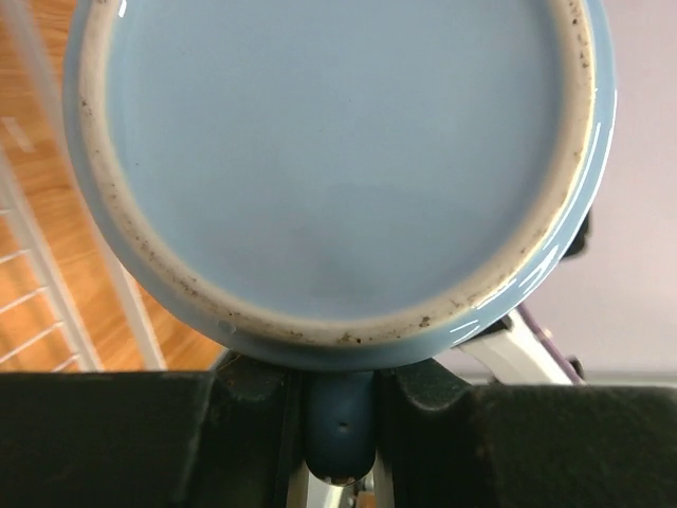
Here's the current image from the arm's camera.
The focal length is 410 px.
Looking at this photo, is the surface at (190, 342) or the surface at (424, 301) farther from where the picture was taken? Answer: the surface at (190, 342)
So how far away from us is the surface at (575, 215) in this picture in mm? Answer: 78 millimeters
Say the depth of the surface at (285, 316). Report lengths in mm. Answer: 74 millimeters
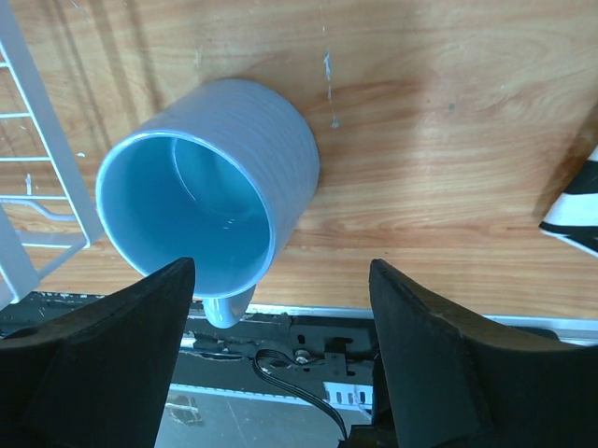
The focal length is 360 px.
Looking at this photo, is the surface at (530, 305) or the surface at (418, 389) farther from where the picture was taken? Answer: the surface at (530, 305)
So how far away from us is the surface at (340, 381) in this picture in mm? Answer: 326 millimeters
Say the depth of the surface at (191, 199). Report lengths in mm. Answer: 254 millimeters
